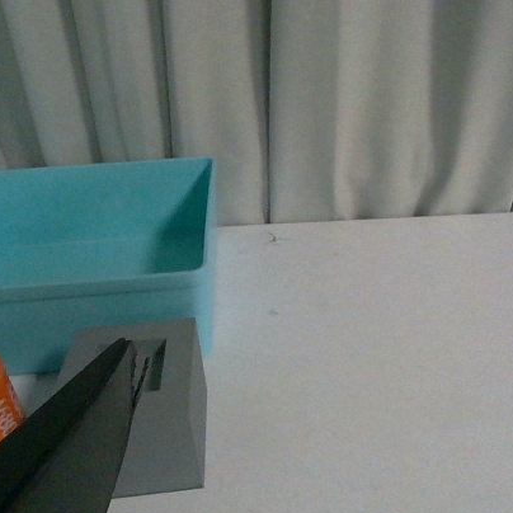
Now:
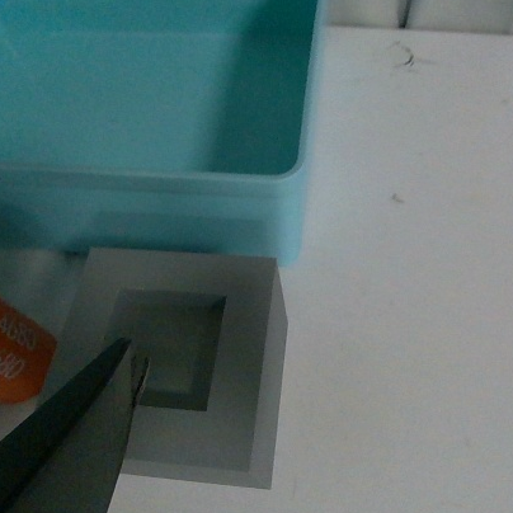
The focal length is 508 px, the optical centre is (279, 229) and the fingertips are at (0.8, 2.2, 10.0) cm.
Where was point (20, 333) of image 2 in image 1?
[16, 402]
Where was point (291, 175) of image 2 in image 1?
[201, 268]
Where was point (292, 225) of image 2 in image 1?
[203, 314]
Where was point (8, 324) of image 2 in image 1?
[11, 390]
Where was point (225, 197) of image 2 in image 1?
[160, 291]
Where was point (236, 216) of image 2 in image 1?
[166, 309]
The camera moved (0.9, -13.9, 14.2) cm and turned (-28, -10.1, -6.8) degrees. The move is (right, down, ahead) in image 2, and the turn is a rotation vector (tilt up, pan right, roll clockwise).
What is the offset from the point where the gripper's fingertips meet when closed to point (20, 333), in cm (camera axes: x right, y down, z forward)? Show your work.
In image 1: (16, 402)
Lens distortion: small
Corrected for the turn = (16, 402) rotated by (28, 10.1, 6.8) degrees = (125, 120)
Shift in y = 120 - 333 = -213 px
Pixels from centre = 120 - 229 = -109 px
Depth = (focal length * move down - pixels from centre * move ahead) / shift = (508 * (-13.9) - (-109) * 14.2) / (-213) = (-7061.2 - (-1547.8)) / (-213) = -5513.4 / (-213) = 25.9 cm
Right of the camera = (x - centre x) * depth / focal length = (20 - 279) * 25.9 / 508 = -13.2 cm
Down from the camera = (y - centre y) * depth / focal length = (333 - 229) * 25.9 / 508 = 5.3 cm
From the fingertips = (right, down, depth) - fingertips = (-13.2, 5.3, 25.9) - (0.8, 2.2, 10.0) = (-14.0, 3.1, 15.9) cm
Between the fingers? no
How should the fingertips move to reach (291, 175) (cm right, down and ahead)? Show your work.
In image 1: (201, 268)
Lens distortion: small
Corrected for the turn = (201, 268) rotated by (28, 10.1, 6.8) degrees = (301, 3)
Shift in y = 3 - 175 = -172 px
Pixels from centre = 3 - 229 = -226 px
Depth = (focal length * move down - pixels from centre * move ahead) / shift = (508 * (-13.9) - (-226) * 14.2) / (-172) = (-7061.2 - (-3209.2)) / (-172) = -3852 / (-172) = 22.4 cm
Right of the camera = (x - centre x) * depth / focal length = (291 - 279) * 22.4 / 508 = 0.5 cm
Down from the camera = (y - centre y) * depth / focal length = (175 - 229) * 22.4 / 508 = -2.4 cm
From the fingertips = (right, down, depth) - fingertips = (0.5, -2.4, 22.4) - (0.8, 2.2, 10.0) = (-0.3, -4.6, 12.4) cm
Between the fingers? no
